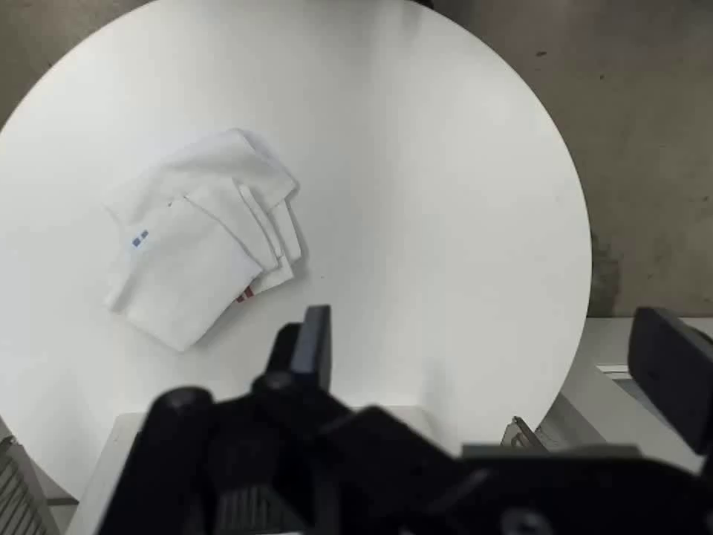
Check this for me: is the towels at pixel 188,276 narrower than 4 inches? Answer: nope
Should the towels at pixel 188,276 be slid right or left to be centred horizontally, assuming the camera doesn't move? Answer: right
